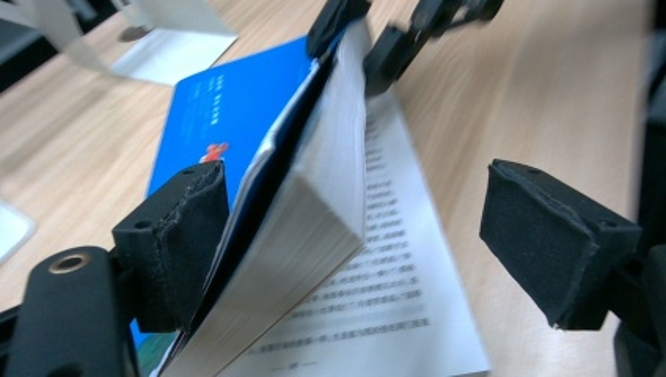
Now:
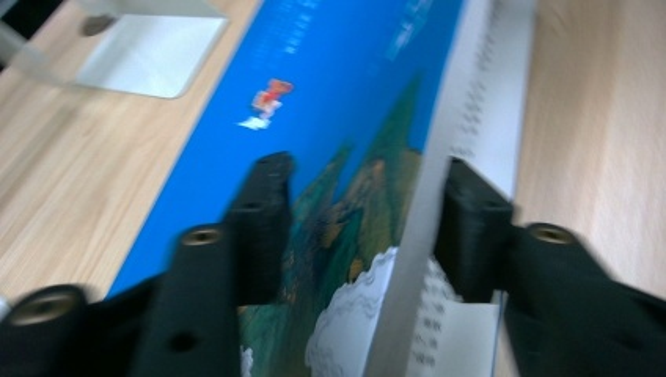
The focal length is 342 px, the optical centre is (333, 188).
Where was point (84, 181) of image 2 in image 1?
[103, 139]
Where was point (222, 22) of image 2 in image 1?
[231, 40]
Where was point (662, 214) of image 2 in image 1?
hidden
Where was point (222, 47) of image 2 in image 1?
[227, 57]
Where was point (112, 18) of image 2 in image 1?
[147, 30]
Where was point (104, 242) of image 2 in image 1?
[112, 180]
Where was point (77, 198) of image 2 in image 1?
[96, 150]
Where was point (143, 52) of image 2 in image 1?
[166, 55]
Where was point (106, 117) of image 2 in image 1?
[128, 97]
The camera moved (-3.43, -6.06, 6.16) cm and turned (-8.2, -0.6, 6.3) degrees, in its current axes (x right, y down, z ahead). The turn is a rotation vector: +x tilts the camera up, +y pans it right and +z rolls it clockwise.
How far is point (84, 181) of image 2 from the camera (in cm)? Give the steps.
Same point in image 1: (103, 139)
Lens distortion: small
Corrected for the turn = (103, 139) rotated by (8.2, 0.6, -6.3) degrees = (96, 115)
Shift in y = 115 - 181 = -66 px
Pixels from centre = 115 - 188 = -73 px
Depth = (focal length * move down - pixels from centre * move ahead) / shift = (342 * (-6.06) - (-73) * 6.16) / (-66) = (-2072.52 - (-449.68)) / (-66) = -1622.84 / (-66) = 24.6 cm
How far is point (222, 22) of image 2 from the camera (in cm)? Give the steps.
Same point in image 1: (231, 40)
Lens distortion: small
Corrected for the turn = (231, 40) rotated by (8.2, 0.6, -6.3) degrees = (208, -8)
Shift in y = -8 - 22 = -30 px
Pixels from centre = -8 - 188 = -196 px
Depth = (focal length * move down - pixels from centre * move ahead) / shift = (342 * (-6.06) - (-196) * 6.16) / (-30) = (-2072.52 - (-1207.36)) / (-30) = -865.16 / (-30) = 28.8 cm
